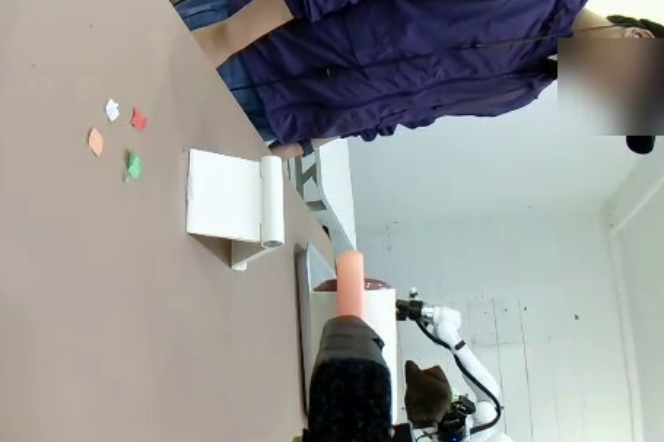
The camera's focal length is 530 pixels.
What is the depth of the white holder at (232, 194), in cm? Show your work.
Actual span ≈ 10.8 cm
Opposite edges: (187, 210), (282, 210)
Span in pixels = 282 - 187 = 95 px
Depth = focal length * actual span / span in pixels = 530 * 10.8 / 95 = 60.3 cm
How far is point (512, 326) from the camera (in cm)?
390.7
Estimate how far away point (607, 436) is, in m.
3.44
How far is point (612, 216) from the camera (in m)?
3.68
